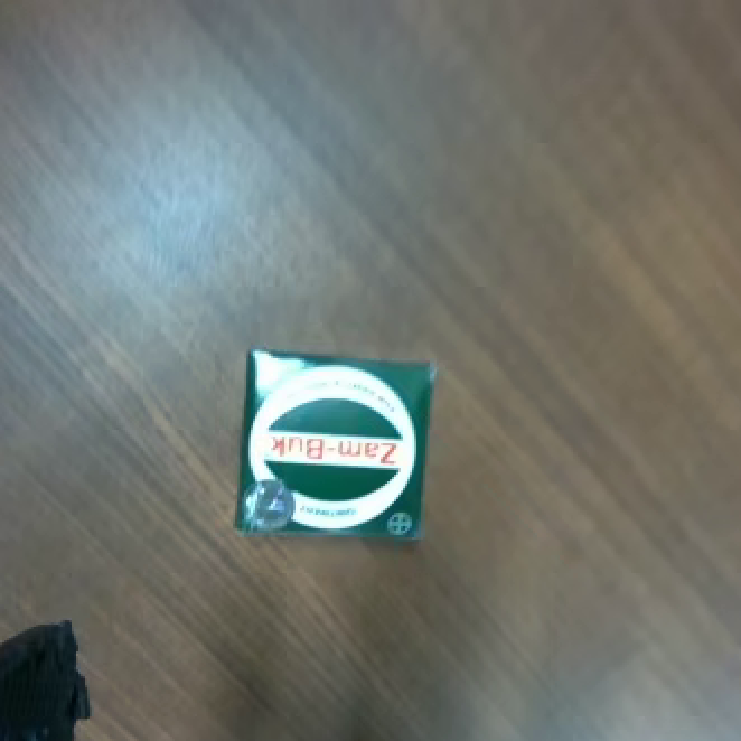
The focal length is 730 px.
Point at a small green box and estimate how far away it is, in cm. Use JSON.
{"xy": [336, 410], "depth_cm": 25.1}
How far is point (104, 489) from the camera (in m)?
0.262
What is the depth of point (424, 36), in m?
0.275
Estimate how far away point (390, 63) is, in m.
0.273
